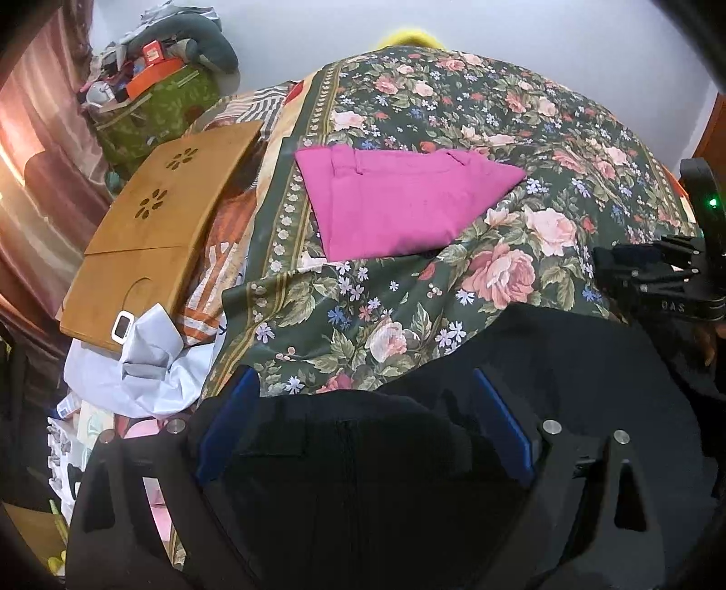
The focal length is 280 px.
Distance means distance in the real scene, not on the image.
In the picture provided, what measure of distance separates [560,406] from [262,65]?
157.2 cm

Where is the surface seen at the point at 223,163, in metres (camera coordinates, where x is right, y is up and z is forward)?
(-0.248, 0.228, 0.408)

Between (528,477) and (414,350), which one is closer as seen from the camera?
(528,477)

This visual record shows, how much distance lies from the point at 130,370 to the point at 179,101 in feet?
3.91

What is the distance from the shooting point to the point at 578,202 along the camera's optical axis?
0.21m

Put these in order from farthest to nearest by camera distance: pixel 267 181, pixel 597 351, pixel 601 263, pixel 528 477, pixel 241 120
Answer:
pixel 241 120, pixel 267 181, pixel 601 263, pixel 597 351, pixel 528 477

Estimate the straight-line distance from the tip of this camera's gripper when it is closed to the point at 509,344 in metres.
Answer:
0.09

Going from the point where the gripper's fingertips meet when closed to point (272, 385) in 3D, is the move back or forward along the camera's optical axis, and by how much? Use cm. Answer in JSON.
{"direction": "forward", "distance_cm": 6.9}

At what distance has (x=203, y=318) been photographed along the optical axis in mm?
320

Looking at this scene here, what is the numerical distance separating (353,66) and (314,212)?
1.311 feet

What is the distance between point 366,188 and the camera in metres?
0.30

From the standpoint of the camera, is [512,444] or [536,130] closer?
[512,444]

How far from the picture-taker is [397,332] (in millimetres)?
212

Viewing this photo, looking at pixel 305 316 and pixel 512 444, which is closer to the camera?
pixel 512 444

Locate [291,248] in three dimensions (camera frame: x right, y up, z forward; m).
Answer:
(-0.072, 0.045, 0.270)

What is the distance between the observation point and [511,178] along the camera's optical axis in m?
0.25

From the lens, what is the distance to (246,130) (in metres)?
0.46

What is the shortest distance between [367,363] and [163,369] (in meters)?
0.24

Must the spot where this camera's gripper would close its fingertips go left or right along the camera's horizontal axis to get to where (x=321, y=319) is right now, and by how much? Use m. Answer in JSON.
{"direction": "left", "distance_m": 0.036}

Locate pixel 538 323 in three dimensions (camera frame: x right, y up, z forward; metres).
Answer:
(0.107, -0.019, 0.146)

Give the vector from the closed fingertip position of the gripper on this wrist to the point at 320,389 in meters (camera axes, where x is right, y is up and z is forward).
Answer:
(-0.033, -0.040, 0.073)

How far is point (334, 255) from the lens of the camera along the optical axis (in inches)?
10.49

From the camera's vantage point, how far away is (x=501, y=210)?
0.23 m

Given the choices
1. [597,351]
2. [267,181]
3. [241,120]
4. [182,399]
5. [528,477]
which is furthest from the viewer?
[241,120]

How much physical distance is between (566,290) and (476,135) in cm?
34.6

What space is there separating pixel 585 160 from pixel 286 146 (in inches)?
17.78

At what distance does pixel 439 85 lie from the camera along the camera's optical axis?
40.4 cm
